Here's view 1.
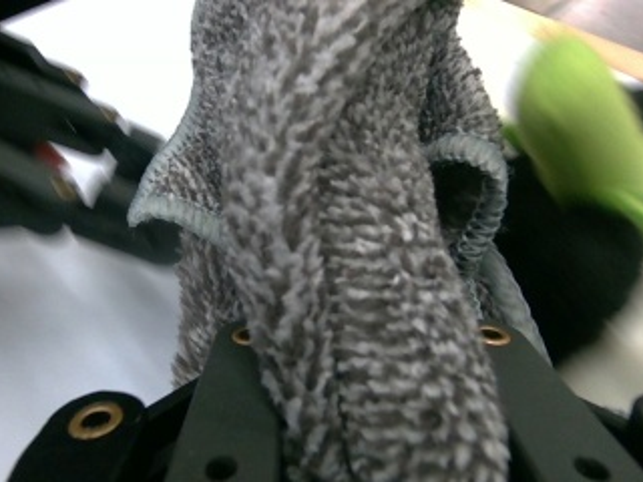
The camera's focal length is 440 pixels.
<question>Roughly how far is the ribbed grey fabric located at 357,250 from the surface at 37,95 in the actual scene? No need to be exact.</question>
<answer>Going straight from the ribbed grey fabric located at 357,250 to the surface at 37,95 covers 0.15 meters.</answer>
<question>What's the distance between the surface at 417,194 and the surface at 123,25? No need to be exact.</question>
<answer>The distance separating the surface at 417,194 and the surface at 123,25 is roughly 0.36 meters.</answer>
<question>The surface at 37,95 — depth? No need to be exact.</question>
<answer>From the viewpoint of this photo, the surface at 37,95 is 0.15 meters away.</answer>
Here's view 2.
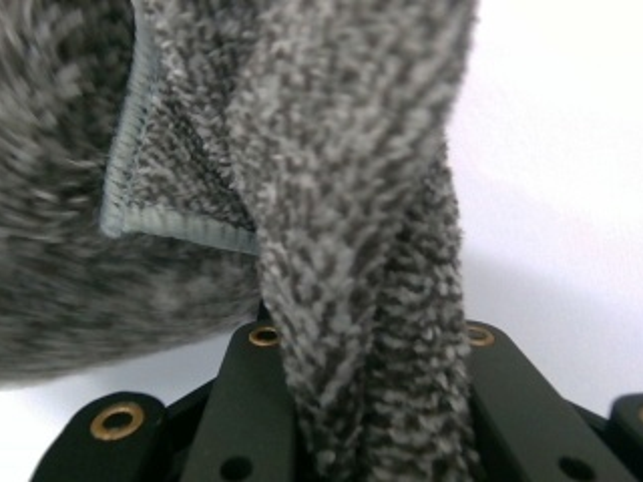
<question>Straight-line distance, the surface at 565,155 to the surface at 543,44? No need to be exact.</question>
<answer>The direct distance between the surface at 565,155 and the surface at 543,44 works out to 0.05 meters.</answer>
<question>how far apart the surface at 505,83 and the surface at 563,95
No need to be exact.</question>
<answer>In the real scene, the surface at 505,83 and the surface at 563,95 are separated by 0.02 meters, point to point.</answer>
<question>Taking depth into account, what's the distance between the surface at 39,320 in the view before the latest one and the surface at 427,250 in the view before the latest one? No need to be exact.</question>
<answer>The actual distance between the surface at 39,320 in the view before the latest one and the surface at 427,250 in the view before the latest one is close to 0.21 meters.</answer>
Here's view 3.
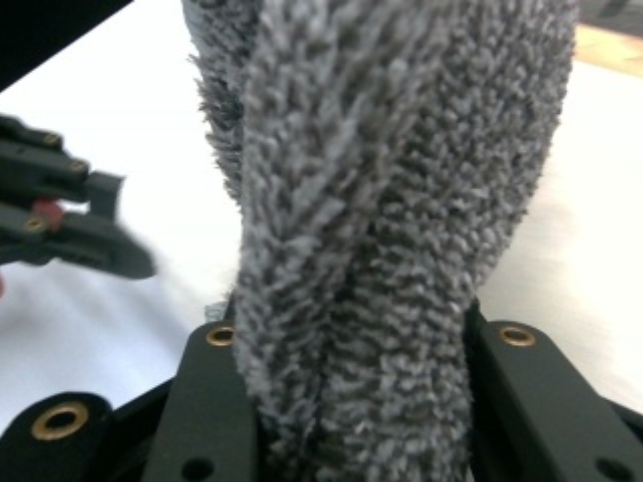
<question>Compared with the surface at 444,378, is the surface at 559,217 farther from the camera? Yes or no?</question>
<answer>yes</answer>
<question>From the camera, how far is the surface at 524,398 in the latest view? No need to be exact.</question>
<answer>The range from the camera to the surface at 524,398 in the latest view is 0.06 meters.</answer>
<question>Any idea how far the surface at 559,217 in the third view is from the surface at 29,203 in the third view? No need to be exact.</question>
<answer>The real-world distance between the surface at 559,217 in the third view and the surface at 29,203 in the third view is approximately 0.27 meters.</answer>
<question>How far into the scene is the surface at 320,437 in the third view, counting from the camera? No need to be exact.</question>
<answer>The distance between the lens and the surface at 320,437 in the third view is 0.06 meters.</answer>
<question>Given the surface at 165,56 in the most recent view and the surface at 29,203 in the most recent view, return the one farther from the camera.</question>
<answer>In terms of distance to the camera, between the surface at 165,56 in the most recent view and the surface at 29,203 in the most recent view the larger belongs to the surface at 165,56 in the most recent view.</answer>
